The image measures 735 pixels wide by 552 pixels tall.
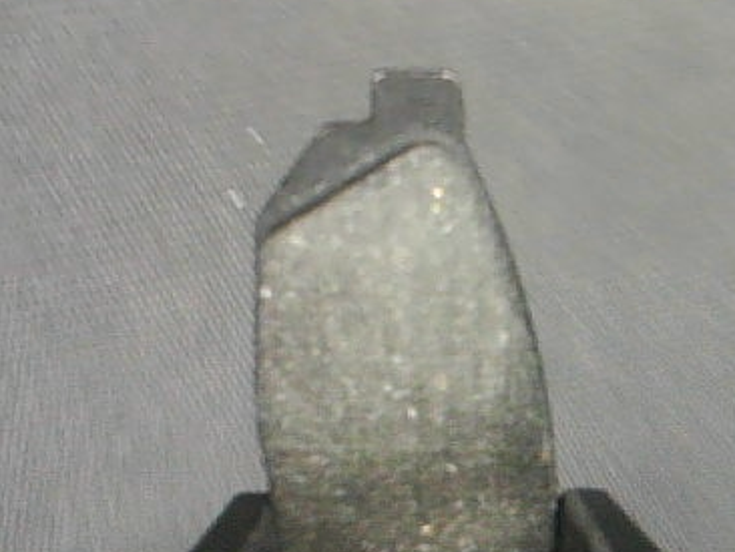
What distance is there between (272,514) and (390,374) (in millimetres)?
21

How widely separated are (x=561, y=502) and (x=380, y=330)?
29mm

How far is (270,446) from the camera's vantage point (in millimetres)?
110

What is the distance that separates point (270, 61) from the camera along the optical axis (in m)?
0.219

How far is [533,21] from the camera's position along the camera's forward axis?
9.40 inches

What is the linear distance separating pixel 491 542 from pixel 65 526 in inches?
4.61

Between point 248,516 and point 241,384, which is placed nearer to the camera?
point 248,516

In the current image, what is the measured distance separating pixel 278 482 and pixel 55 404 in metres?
0.104

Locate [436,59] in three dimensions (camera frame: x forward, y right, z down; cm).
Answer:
(23.0, 1.6, -5.0)

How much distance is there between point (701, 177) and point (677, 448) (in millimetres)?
69

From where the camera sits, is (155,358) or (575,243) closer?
(155,358)

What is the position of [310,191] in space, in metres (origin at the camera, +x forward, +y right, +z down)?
(0.107, -0.006, -0.009)

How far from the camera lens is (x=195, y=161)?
0.691ft

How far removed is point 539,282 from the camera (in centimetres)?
23.4

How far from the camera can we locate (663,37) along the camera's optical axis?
0.816 ft

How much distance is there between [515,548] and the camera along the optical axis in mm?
111

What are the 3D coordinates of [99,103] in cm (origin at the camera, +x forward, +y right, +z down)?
(20.7, -5.4, -3.5)

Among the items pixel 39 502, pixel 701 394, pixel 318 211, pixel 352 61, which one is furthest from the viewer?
pixel 701 394

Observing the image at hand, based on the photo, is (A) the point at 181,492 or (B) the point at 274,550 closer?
(B) the point at 274,550

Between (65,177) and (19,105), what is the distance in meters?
0.016

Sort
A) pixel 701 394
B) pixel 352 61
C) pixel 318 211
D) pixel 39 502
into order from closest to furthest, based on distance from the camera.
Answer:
pixel 318 211 < pixel 39 502 < pixel 352 61 < pixel 701 394

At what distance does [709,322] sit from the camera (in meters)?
0.247

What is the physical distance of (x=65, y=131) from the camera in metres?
0.205
